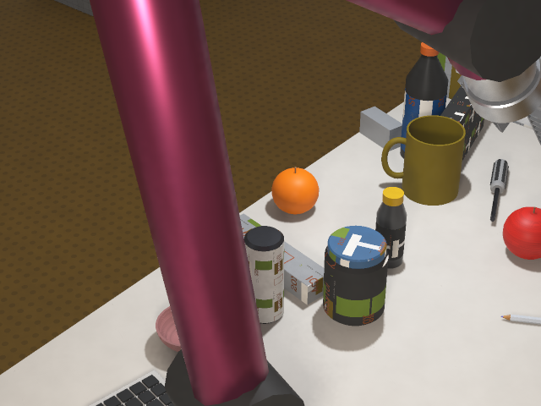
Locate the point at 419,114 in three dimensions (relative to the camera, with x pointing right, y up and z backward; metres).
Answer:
(0.244, 0.144, -1.683)

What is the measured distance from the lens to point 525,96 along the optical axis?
1024 mm

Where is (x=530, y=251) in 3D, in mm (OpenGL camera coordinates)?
(376, -70, -1490)

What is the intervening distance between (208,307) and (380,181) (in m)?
0.786

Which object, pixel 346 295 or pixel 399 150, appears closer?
pixel 346 295

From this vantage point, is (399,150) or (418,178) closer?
(418,178)

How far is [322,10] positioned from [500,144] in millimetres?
1966

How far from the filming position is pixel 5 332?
7.529ft

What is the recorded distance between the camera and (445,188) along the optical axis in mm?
1623

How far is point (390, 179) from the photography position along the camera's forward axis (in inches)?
66.92

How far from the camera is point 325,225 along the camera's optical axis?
1.598 m

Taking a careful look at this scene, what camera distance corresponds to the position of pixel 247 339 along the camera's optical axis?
100.7 cm

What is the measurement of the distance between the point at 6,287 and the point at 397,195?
1.275 metres

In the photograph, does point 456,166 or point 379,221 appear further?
point 456,166

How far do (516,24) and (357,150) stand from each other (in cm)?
87.3

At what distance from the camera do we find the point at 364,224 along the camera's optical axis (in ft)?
5.247

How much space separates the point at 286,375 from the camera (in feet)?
4.377

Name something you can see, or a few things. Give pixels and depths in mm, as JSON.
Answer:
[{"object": "screwdriver", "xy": [498, 183], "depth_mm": 1649}, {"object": "mug", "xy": [429, 162], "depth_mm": 1594}]
